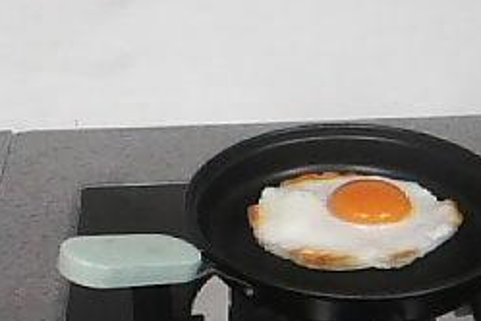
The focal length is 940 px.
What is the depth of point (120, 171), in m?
0.69
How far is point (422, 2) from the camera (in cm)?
71.3
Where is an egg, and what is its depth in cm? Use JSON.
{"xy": [321, 219], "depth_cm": 47.9}
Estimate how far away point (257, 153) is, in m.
0.53
